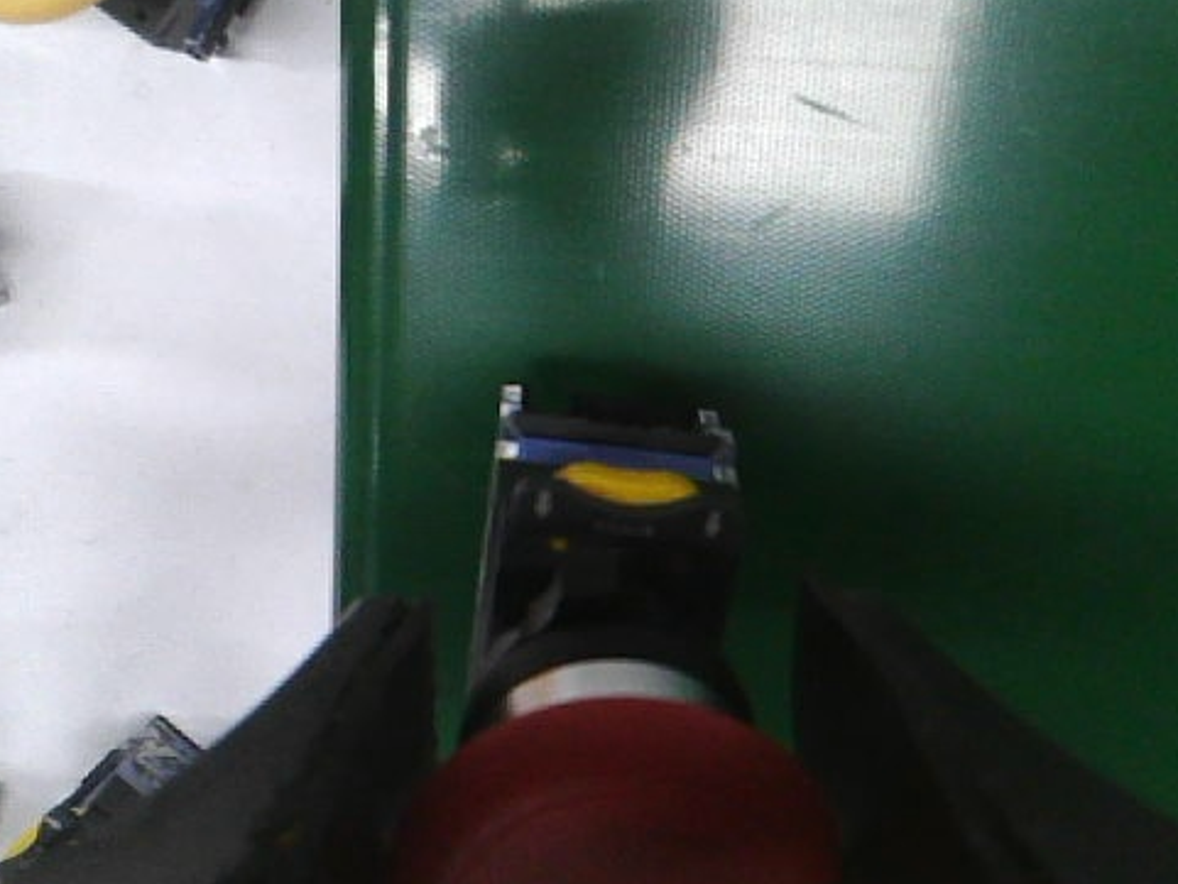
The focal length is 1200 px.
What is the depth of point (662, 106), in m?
0.17
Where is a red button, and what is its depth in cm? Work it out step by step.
Location: (603, 858)
Edge pixels: (395, 870), (838, 870)
Size in the image = 838 - 395 = 443 px
Actual size ≈ 3.7 cm
Depth = focal length * actual size / size in the image = 1200 * 3.7 / 443 = 10.0 cm
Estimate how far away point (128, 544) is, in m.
0.26
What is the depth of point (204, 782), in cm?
8.4
